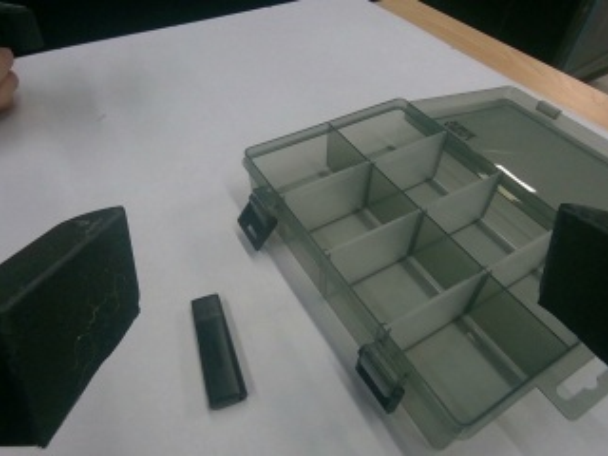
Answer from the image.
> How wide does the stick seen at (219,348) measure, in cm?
1.7 centimetres
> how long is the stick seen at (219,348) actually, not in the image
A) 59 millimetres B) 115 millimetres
A) 59 millimetres
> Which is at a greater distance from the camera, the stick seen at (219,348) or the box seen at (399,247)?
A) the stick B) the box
B) the box
